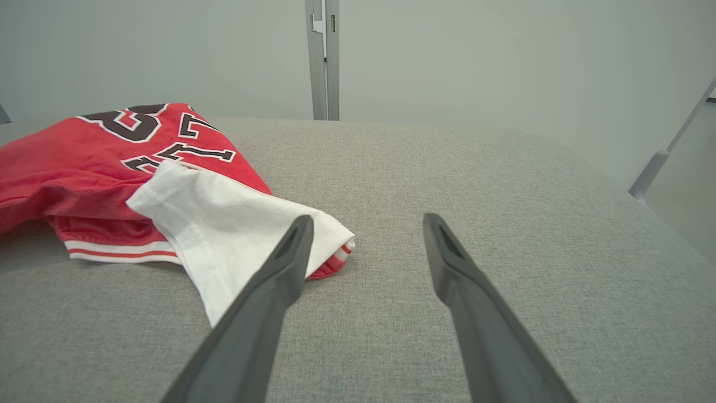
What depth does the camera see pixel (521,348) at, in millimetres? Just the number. 59
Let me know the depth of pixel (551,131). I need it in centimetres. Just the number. 76.4
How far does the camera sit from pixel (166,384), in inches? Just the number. 6.2
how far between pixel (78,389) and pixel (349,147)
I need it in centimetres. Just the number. 32.5
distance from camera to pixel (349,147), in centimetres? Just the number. 37.0
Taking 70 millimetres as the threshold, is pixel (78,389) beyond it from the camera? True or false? True.
